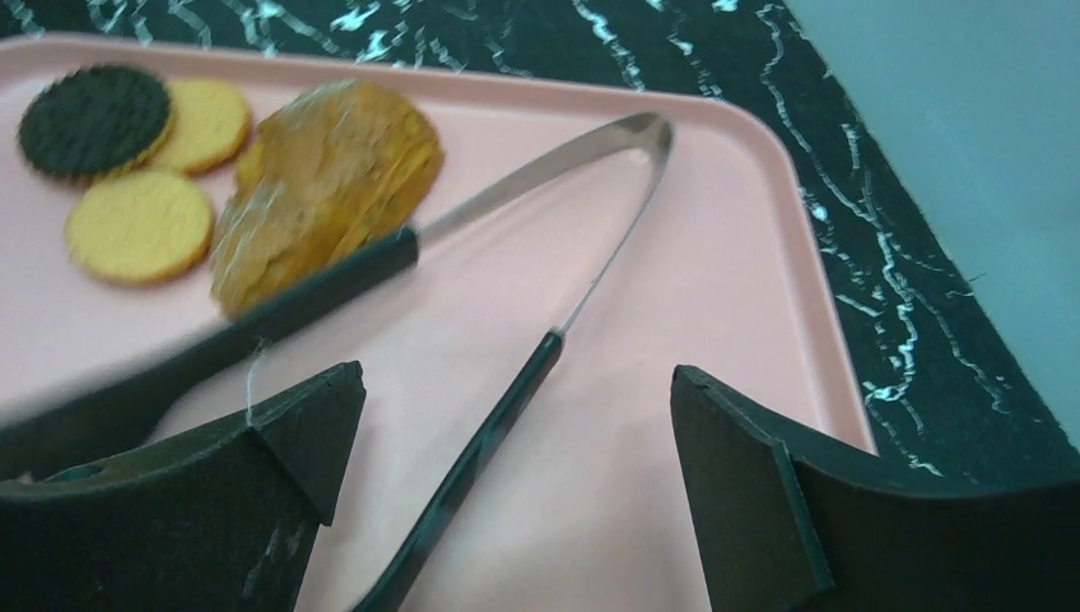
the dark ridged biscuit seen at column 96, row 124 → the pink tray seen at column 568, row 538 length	20cm
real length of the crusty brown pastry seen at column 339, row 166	8cm
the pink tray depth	16cm
